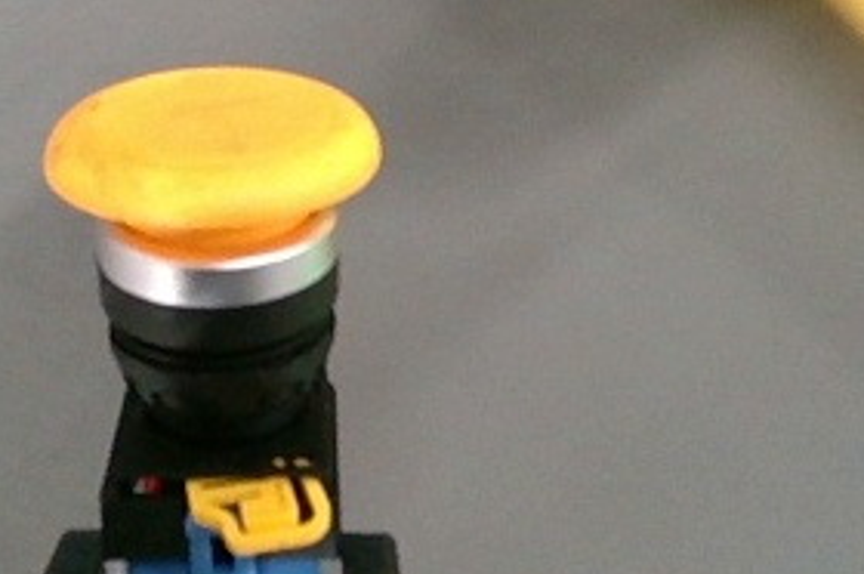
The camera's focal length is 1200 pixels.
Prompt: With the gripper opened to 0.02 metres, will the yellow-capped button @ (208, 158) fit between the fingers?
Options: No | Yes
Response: No

